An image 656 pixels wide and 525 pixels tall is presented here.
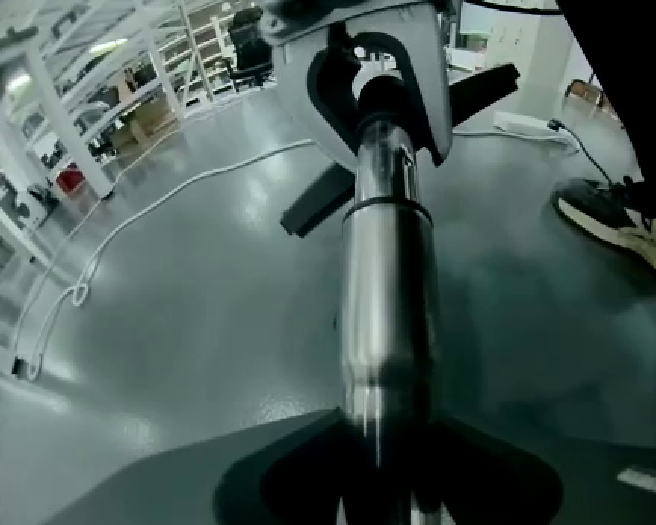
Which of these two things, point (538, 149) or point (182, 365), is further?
point (538, 149)

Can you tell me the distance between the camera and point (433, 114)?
0.115 metres

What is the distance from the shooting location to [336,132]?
13.9 centimetres

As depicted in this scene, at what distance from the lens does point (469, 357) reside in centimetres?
17.0

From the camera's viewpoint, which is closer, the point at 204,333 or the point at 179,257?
the point at 204,333

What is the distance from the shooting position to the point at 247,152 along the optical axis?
1.957ft

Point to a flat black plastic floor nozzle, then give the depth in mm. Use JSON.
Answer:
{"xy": [318, 200], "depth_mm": 208}

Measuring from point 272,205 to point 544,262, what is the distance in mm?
421

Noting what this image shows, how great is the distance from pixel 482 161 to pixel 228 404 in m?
0.568

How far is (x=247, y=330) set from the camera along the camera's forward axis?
0.248m

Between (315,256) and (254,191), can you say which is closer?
(315,256)

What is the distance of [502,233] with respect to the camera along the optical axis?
255 mm

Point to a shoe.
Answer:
(632, 229)

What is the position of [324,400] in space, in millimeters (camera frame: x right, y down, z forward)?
(-8, 120, 180)

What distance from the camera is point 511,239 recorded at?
0.246m

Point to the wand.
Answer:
(386, 310)

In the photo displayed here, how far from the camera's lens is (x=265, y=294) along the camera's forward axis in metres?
0.274

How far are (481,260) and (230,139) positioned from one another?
806 mm

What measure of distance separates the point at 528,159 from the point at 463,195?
268mm

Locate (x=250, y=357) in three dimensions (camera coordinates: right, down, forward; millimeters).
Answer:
(-84, 95, 226)
